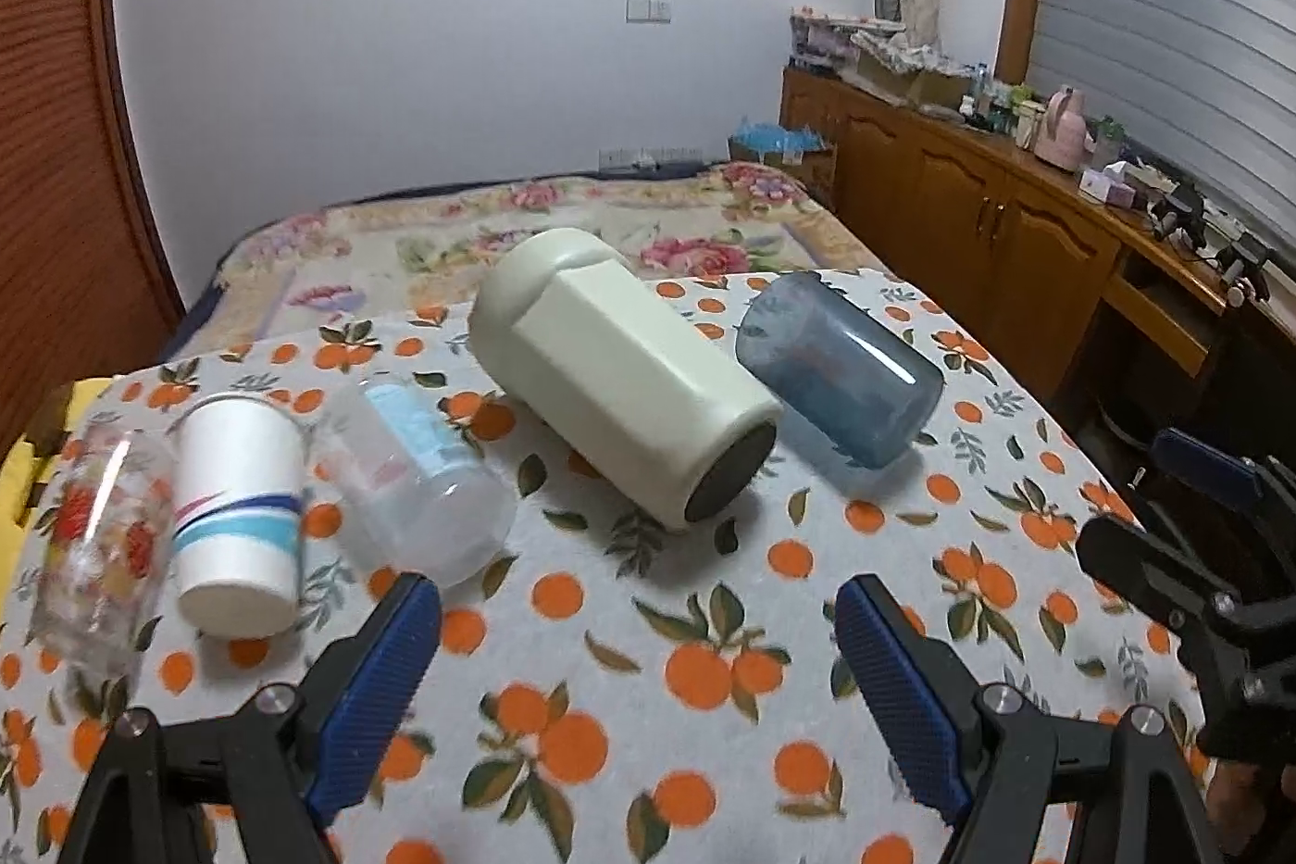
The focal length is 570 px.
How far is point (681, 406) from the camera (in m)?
0.211
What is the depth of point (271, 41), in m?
1.315
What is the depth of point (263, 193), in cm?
168.0
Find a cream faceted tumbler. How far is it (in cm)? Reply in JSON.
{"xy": [657, 407], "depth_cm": 21.3}
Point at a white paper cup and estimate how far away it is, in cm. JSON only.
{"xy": [241, 453], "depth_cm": 18.9}
